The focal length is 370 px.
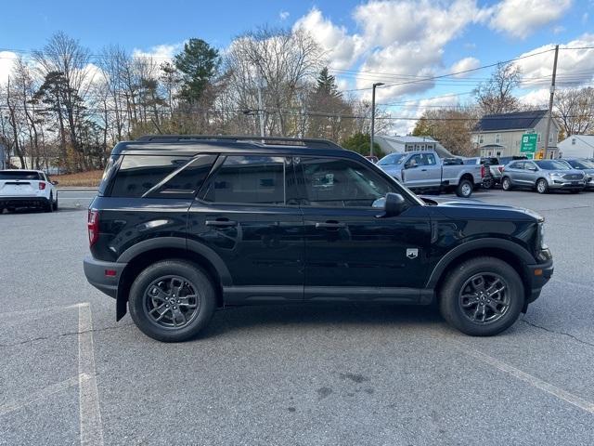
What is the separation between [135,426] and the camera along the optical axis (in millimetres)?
2453

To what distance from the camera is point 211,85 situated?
43750mm

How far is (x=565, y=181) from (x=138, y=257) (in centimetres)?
2089

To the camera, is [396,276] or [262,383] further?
[396,276]

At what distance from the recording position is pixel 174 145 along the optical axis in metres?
3.63

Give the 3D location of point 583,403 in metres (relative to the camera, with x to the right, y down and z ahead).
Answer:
(2.05, 1.29, 2.67)

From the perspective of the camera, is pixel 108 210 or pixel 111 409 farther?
pixel 108 210

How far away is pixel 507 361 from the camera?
10.7 ft

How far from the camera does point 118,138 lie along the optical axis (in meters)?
48.4

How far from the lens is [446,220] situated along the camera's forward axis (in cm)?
357

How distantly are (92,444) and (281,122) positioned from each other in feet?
139

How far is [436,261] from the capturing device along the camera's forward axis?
3584mm

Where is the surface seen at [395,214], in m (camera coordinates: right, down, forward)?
(0.93, -0.08, 3.51)

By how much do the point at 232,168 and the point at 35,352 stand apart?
8.03 ft

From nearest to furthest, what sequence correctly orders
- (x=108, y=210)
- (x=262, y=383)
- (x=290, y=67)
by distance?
(x=262, y=383)
(x=108, y=210)
(x=290, y=67)

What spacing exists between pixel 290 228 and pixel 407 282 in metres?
1.26

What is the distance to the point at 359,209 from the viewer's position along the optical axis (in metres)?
3.56

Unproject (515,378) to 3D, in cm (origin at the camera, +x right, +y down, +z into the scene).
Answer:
(176, 125, 300)

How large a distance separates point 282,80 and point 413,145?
2310 centimetres

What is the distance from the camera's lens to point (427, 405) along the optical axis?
2.67 meters

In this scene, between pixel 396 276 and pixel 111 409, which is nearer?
pixel 111 409

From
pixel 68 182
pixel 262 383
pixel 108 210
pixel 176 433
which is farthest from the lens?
pixel 68 182

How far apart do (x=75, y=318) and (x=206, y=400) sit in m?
2.33
